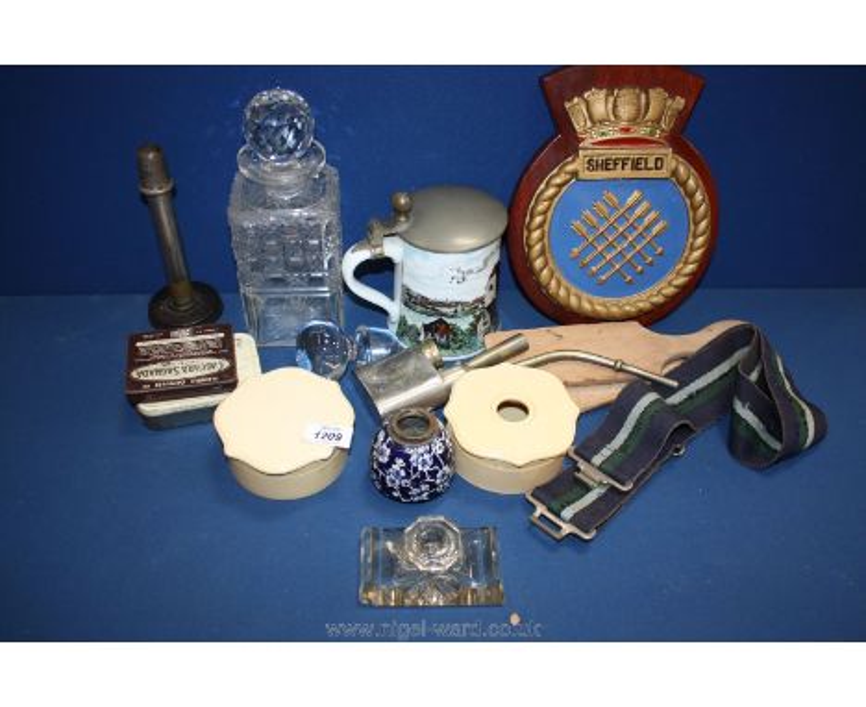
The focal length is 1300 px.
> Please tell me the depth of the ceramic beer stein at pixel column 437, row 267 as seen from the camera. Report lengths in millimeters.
1145 mm
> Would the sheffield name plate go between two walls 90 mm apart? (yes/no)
no
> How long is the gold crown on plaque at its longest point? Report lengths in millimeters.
102 mm
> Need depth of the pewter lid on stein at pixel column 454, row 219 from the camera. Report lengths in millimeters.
1135 mm
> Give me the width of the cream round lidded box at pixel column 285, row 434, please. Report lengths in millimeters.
109 mm
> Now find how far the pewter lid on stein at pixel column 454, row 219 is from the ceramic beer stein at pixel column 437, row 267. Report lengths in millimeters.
45 mm
